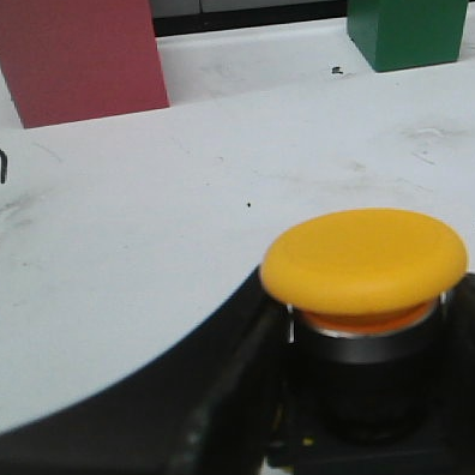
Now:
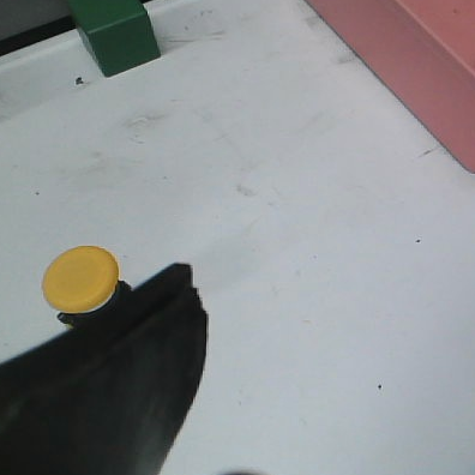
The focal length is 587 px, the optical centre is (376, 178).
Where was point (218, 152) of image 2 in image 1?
out of view
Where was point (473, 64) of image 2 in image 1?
out of view
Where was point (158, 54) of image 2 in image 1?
[456, 58]
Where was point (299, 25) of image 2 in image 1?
out of view
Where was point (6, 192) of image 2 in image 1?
[196, 194]
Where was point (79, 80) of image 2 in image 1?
[337, 70]
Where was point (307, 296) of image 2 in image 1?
out of view
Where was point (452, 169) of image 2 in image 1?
out of view
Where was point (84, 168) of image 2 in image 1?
[334, 183]
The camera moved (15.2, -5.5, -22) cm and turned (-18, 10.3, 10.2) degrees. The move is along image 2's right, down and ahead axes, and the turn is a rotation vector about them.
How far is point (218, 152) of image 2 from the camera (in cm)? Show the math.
Same point in image 1: out of view, so can't triangulate
Depth ≈ 45.5 cm
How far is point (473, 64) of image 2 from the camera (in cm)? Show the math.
Same point in image 1: out of view, so can't triangulate
Depth ≈ 52.3 cm
